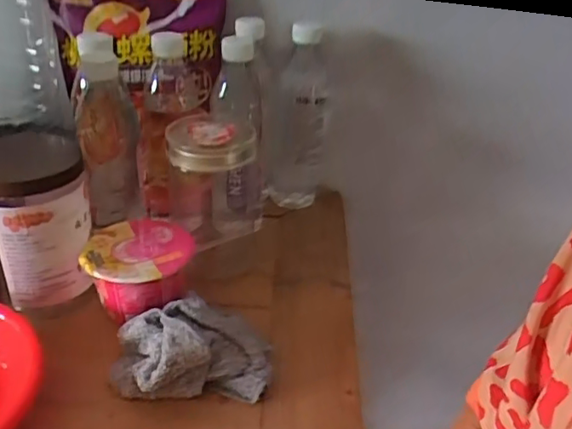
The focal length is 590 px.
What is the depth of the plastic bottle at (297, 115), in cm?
70.7
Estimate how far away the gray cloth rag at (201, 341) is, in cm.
50.4
